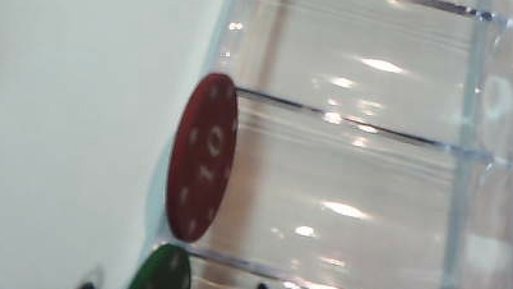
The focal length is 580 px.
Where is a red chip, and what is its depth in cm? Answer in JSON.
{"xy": [207, 131], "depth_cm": 12.4}
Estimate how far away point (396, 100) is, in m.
0.16
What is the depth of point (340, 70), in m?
0.16
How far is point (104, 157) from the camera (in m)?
0.15
